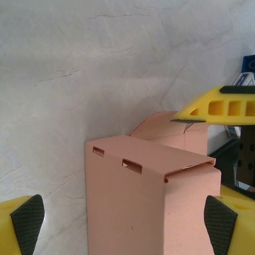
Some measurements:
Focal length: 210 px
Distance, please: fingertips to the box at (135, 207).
0.034 m
